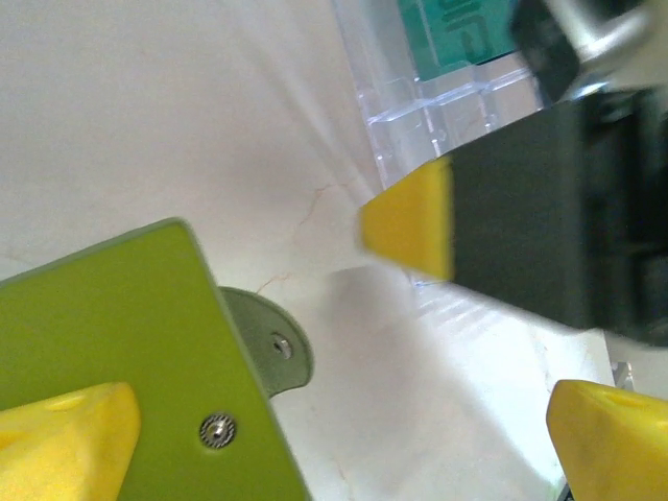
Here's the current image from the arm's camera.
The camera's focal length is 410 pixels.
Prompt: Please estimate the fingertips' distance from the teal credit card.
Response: 0.210 meters

